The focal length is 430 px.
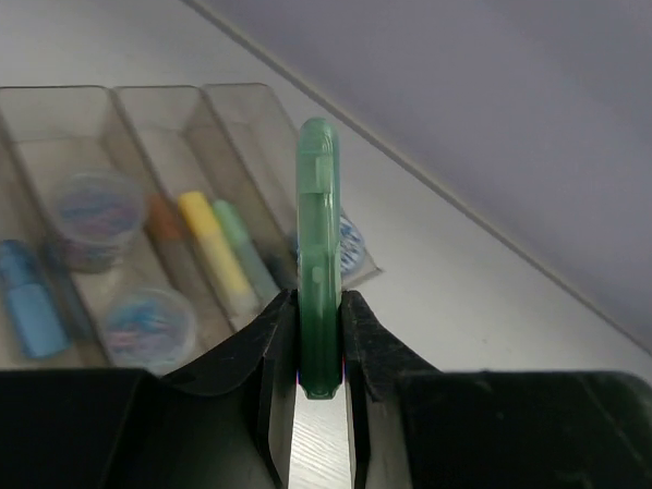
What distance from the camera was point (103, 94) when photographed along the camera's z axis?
326 millimetres

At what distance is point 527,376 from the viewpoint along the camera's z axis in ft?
0.109

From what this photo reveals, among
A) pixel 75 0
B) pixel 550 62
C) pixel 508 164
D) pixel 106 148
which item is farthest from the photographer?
pixel 508 164

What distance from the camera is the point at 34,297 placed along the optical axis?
0.280 metres

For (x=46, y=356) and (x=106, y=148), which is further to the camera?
(x=106, y=148)

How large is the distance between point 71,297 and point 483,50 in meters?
0.492

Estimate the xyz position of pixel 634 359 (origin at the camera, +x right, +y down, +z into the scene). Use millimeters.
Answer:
(537, 201, 717)

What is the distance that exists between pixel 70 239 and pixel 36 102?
0.111 metres

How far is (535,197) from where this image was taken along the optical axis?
0.629m

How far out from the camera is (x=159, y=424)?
3.4cm

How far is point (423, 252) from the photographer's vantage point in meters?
0.540

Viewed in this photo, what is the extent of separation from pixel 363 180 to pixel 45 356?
0.383 meters

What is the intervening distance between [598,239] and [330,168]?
68.0cm

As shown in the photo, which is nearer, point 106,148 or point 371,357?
point 371,357

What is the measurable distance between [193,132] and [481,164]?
0.409 meters

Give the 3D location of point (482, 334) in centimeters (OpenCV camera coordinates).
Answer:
(19.7, 11.4, 52.9)

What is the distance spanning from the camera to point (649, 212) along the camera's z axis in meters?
0.595

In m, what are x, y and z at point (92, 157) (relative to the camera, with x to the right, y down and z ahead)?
(-0.195, -0.073, 0.359)

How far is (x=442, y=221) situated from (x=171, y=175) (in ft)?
1.206

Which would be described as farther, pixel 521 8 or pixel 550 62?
pixel 550 62

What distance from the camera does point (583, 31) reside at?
0.457 meters

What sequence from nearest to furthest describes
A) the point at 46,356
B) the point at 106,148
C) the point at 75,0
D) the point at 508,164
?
the point at 46,356 → the point at 106,148 → the point at 75,0 → the point at 508,164

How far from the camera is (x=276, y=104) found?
0.424 meters
